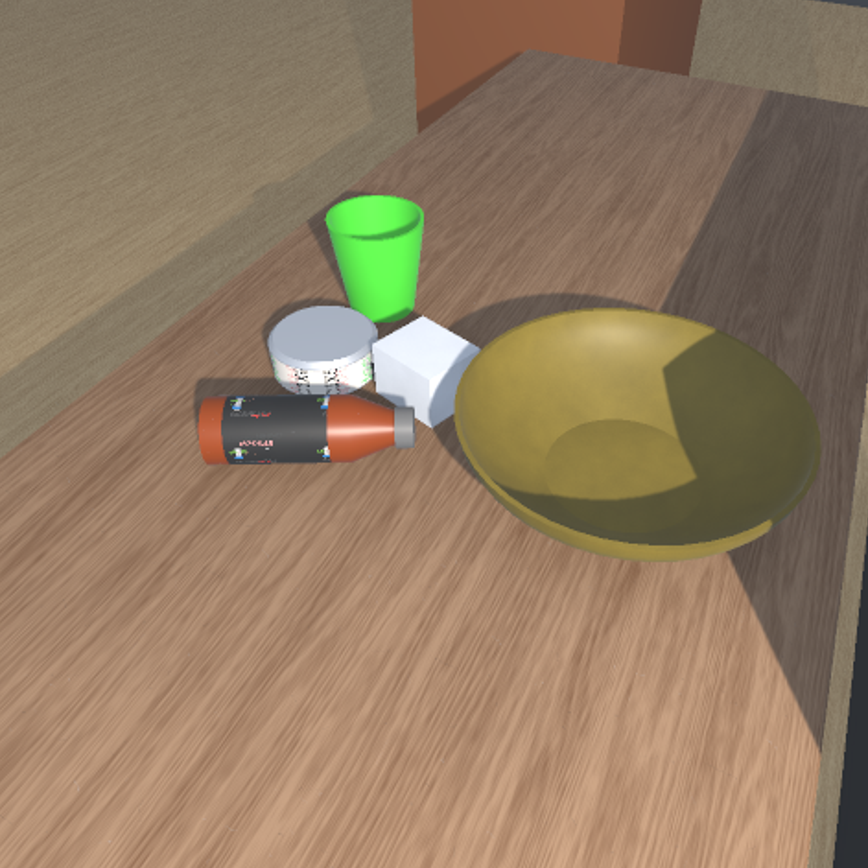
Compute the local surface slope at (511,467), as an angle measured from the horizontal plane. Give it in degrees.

35°

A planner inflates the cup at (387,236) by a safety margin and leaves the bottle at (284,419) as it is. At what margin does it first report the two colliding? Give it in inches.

5.3 inches

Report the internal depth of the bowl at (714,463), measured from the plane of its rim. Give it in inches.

2.3 inches

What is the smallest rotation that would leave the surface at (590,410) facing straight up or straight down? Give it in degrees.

29°

